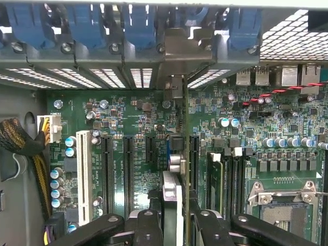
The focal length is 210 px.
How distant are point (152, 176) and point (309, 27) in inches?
6.48

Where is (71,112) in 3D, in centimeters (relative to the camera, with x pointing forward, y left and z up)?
(19.6, 8.6, 1.0)

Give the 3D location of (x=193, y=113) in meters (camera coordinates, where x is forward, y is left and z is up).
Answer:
(0.206, -0.028, 0.009)

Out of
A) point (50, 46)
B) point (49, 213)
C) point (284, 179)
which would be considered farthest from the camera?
point (284, 179)

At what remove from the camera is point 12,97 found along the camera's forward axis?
154mm

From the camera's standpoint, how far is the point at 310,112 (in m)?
0.22

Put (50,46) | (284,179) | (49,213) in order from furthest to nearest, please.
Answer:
(284,179) > (49,213) > (50,46)

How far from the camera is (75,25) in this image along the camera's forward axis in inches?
3.02

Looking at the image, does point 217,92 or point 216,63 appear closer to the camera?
point 216,63

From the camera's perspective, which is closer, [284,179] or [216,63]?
[216,63]

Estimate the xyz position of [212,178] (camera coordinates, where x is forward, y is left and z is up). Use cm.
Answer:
(20.0, -4.6, -5.2)

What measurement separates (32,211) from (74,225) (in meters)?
0.04

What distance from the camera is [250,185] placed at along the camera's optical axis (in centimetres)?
21.3

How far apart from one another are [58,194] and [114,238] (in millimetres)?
127

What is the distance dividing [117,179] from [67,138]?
0.06 meters

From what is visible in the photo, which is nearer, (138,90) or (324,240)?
(138,90)

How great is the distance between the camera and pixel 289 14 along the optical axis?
92 millimetres

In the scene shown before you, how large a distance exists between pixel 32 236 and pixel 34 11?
185 mm

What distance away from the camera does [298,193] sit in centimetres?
21.6

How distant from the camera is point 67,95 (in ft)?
0.64

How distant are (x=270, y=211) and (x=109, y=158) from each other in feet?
0.56

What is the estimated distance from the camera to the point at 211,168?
203 mm

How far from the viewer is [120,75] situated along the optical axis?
5.09 inches
